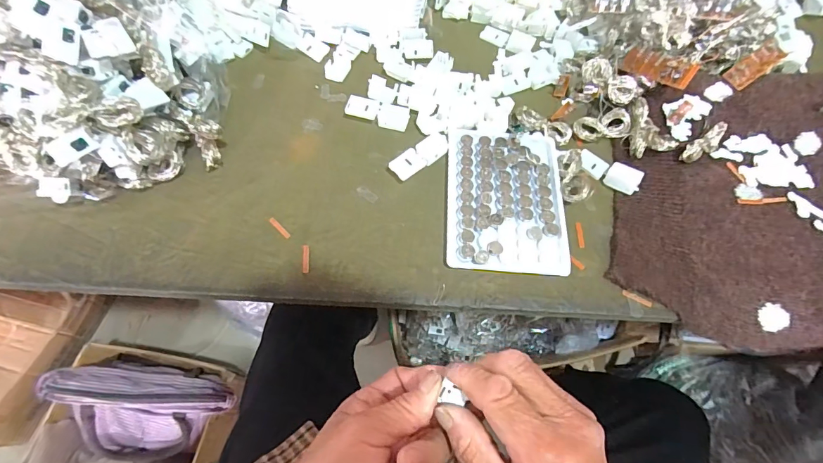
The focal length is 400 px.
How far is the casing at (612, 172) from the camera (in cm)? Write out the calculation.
Edges: (580, 157), (642, 180)
Physical size ~ 5.6 cm
Apparent size = sqrt((642 - 580)**2 + (180 - 157)**2) = 66 px
Distance = focal length * physical size / apparent size = 400 * 5.6 / 66 = 33.9 cm
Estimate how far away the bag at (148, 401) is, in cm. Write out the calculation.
Edges: (41, 376), (226, 410)
Physical size ~ 32.1 cm
Apparent size = sqrt((226 - 41)**2 + (410 - 376)**2) = 188 px
Distance = focal length * physical size / apparent size = 400 * 32.1 / 188 = 68.3 cm
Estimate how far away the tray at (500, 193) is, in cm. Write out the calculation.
Edges: (508, 134), (508, 273)
Physical size ~ 11.3 cm
Apparent size = 273 - 134 = 139 px
Distance = focal length * physical size / apparent size = 400 * 11.3 / 139 = 32.5 cm
